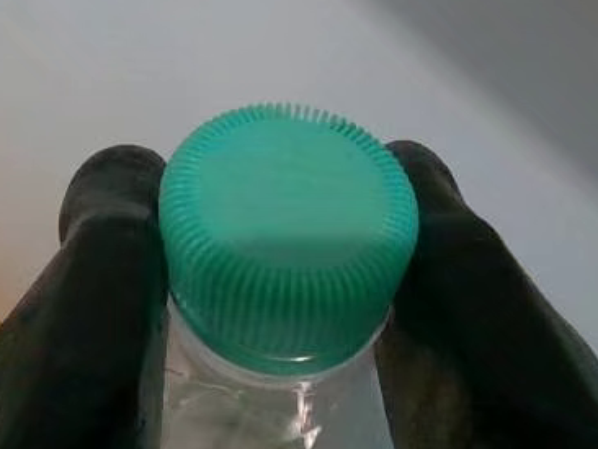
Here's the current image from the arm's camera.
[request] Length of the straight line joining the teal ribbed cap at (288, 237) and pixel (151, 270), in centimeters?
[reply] 1.6
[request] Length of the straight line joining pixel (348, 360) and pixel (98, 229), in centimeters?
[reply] 3.4
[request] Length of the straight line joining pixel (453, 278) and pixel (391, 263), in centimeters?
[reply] 0.7
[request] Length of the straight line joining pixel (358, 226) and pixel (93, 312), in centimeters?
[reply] 3.1
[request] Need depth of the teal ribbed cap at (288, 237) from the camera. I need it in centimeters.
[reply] 7.5
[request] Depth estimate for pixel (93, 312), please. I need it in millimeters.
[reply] 63
